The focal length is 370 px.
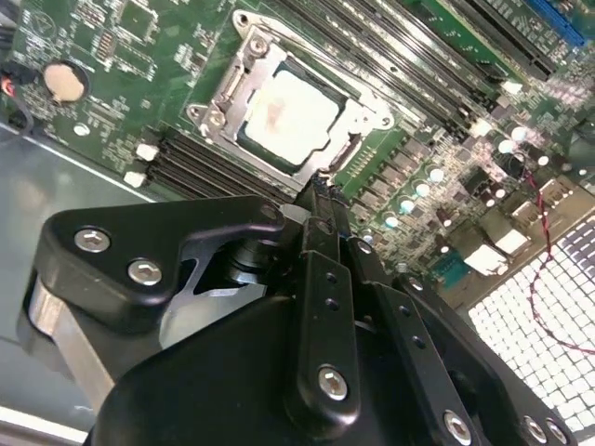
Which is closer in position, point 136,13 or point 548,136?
point 136,13

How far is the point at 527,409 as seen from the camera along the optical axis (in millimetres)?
81

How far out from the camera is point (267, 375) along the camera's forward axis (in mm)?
66

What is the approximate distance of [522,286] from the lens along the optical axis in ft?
0.715

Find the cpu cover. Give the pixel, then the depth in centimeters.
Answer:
[244,70], 19.2 centimeters

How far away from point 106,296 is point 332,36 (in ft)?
0.558

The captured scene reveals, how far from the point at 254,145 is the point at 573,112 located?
183 mm

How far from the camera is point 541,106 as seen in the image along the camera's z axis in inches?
8.11

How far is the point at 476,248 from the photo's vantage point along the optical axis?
228mm

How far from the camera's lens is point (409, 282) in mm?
113

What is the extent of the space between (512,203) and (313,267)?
7.63 inches

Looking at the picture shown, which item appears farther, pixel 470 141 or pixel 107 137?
pixel 107 137

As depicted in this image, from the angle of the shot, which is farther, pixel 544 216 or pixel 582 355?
pixel 544 216

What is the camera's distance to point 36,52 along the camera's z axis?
0.633 ft

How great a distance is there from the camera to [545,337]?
7.58 inches

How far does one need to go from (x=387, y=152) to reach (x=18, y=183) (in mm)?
201

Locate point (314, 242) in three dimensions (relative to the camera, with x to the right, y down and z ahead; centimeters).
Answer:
(0.6, 0.6, 11.0)

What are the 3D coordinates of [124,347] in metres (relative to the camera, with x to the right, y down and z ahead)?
(-0.031, 0.022, 0.065)
